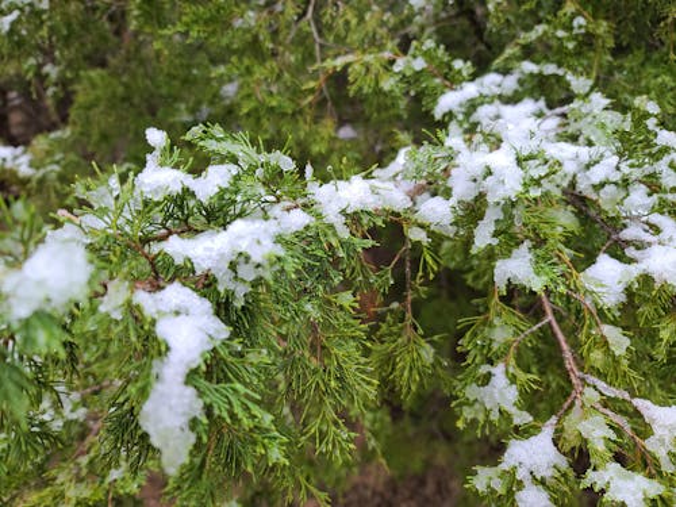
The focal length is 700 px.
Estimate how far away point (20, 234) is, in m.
0.276
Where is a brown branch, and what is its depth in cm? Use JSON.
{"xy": [564, 348], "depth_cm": 44.8}
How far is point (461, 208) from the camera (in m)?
0.454
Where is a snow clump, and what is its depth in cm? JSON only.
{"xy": [173, 369], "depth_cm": 30.0}
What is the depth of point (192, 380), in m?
0.302
